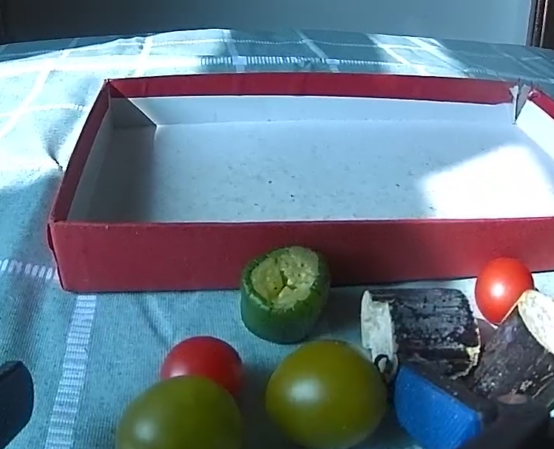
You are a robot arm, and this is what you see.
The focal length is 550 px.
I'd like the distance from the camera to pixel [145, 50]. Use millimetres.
Approximately 545 mm
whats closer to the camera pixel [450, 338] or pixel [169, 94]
Pixel [450, 338]
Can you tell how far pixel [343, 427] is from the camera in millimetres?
Approximately 147 mm
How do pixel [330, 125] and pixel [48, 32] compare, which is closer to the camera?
Pixel [330, 125]
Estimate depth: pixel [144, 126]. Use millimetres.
Approximately 363 mm
